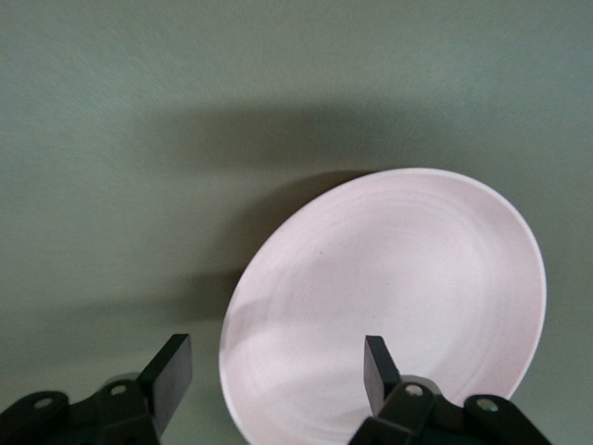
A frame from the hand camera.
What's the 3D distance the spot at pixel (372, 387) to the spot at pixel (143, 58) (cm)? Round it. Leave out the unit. 17
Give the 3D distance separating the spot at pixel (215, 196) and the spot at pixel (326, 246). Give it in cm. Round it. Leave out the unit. 7
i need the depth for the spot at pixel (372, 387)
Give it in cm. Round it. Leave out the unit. 14
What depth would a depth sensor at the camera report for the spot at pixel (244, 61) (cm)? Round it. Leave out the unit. 17
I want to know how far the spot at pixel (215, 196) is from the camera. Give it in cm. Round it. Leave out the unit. 18
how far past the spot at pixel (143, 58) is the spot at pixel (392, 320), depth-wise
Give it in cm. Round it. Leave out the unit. 6
